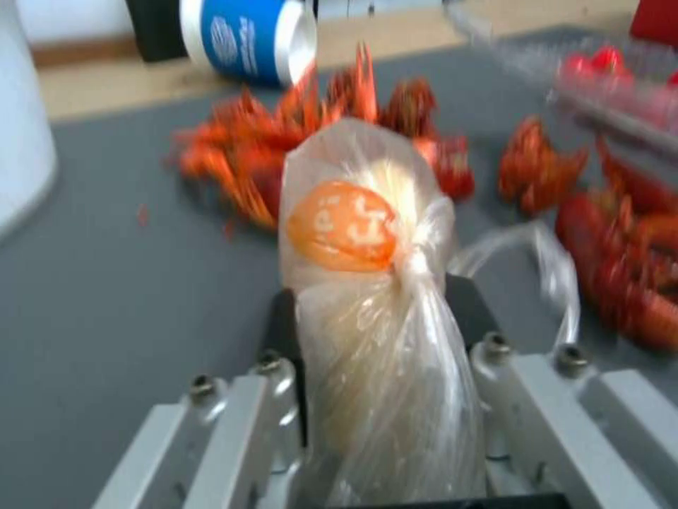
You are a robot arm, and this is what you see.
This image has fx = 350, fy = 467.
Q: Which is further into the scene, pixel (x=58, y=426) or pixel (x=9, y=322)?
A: Pixel (x=9, y=322)
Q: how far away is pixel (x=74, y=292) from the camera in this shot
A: 164 mm
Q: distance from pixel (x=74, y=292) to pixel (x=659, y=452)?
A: 212 mm
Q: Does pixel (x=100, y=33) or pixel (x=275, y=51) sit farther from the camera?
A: Pixel (x=100, y=33)
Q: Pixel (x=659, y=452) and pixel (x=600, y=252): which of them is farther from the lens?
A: Pixel (x=600, y=252)
